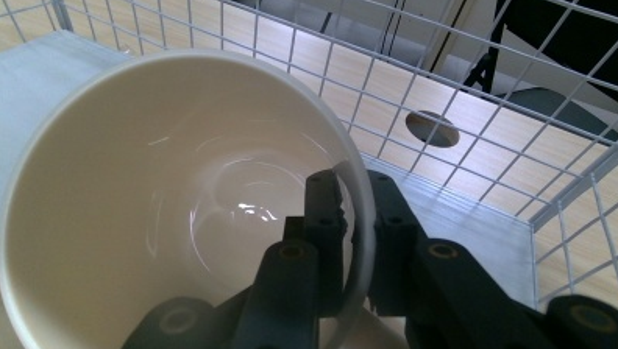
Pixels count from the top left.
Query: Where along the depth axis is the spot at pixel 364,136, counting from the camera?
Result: It's 26.3 cm away.
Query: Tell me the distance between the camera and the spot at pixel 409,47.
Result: About 175.7 cm.
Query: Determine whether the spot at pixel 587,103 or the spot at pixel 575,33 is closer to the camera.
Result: It looks like the spot at pixel 575,33 is nearer.
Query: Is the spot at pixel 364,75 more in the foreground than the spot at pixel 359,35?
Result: Yes.
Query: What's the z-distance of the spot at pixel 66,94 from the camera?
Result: Around 23.7 cm.
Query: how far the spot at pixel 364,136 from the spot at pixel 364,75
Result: Around 10.5 cm, point to point.
